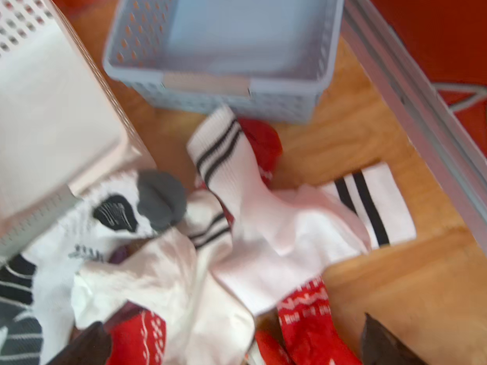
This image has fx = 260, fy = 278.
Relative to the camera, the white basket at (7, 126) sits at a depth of 34.7 cm.
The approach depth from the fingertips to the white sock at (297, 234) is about 14.2 cm.
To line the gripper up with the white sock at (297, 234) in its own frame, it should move 5.7 cm right and 6.3 cm down.
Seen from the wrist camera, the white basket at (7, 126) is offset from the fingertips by 30.4 cm left.
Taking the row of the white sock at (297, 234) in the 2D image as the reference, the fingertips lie below it.
